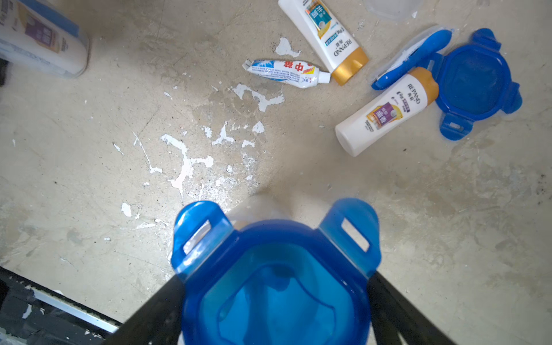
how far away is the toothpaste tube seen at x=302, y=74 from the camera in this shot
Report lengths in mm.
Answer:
Its depth is about 230 millimetres.
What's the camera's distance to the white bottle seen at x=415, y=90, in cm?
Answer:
21.5 centimetres from the camera.
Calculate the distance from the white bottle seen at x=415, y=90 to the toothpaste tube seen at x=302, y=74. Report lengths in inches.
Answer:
Best guess: 5.0 inches.
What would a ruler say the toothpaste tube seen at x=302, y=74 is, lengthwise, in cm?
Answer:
Somewhere around 9.0 centimetres.
